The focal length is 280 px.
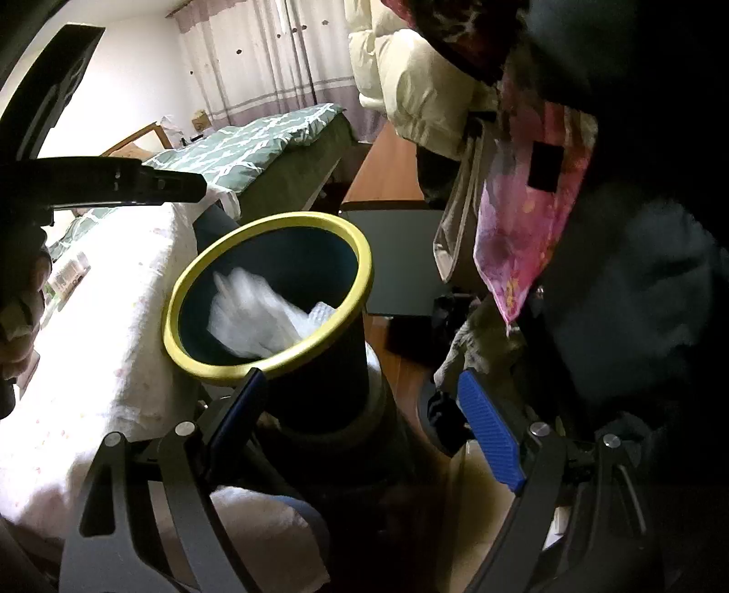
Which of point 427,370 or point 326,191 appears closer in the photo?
point 427,370

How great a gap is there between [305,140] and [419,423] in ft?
4.583

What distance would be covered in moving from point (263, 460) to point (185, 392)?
16.03 inches

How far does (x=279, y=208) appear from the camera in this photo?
1.157m

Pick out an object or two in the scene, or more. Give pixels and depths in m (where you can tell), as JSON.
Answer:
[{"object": "bin", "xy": [365, 269], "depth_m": 0.248}, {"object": "blurred tissue", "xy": [255, 310]}]

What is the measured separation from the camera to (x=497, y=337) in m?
0.301

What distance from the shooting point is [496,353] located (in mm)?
314

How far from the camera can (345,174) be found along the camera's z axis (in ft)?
7.265

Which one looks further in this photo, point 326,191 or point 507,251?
point 326,191

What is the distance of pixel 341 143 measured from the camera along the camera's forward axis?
5.899ft

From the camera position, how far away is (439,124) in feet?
0.697

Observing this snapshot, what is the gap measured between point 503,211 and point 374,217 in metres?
0.462

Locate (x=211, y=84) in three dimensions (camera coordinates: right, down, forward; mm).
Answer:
(-1796, -2549, 2239)

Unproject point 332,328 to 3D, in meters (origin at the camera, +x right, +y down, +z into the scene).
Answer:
(-0.022, 0.023, 0.208)

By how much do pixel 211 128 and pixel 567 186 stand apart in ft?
12.619

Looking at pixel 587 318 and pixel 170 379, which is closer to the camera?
pixel 587 318

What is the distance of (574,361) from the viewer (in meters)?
0.124

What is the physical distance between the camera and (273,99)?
7.915 feet
